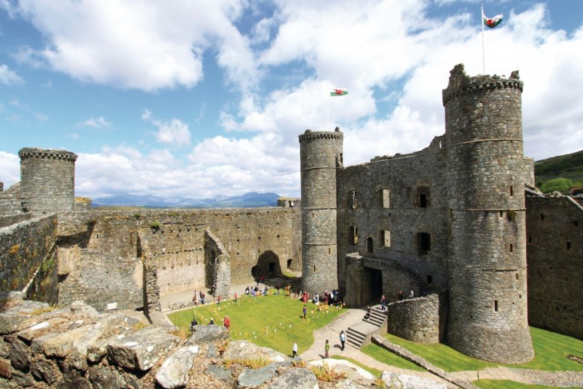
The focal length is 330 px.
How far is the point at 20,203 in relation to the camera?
21.2 metres

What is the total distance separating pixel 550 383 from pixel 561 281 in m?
6.37

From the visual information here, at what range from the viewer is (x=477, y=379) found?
13900 mm

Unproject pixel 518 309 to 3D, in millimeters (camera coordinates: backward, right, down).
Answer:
(-15410, 10816, 5469)

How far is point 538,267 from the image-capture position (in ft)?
59.7

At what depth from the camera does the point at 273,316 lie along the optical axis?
21.7 metres

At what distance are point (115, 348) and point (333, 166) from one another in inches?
903

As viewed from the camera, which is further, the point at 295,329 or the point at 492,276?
the point at 295,329

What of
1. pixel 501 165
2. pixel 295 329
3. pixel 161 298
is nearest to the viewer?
pixel 501 165

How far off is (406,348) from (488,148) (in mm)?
10703

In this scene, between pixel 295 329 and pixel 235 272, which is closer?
pixel 295 329

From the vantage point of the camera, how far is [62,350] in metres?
4.20

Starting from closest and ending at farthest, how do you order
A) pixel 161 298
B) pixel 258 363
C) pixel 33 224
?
pixel 258 363
pixel 33 224
pixel 161 298

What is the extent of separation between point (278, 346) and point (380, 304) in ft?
24.2

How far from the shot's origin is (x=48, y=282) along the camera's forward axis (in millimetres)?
11778

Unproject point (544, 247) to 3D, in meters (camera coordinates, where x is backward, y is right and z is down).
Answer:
(-17.93, 14.09, 2.96)

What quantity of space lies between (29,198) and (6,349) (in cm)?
2131

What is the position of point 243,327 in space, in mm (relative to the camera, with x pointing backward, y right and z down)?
(-19956, -2889, 7995)

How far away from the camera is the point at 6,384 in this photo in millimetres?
4437

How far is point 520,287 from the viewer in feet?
50.9

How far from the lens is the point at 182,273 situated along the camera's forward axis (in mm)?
26801

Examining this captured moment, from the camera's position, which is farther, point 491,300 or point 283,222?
point 283,222

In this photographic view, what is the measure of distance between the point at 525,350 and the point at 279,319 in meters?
13.2
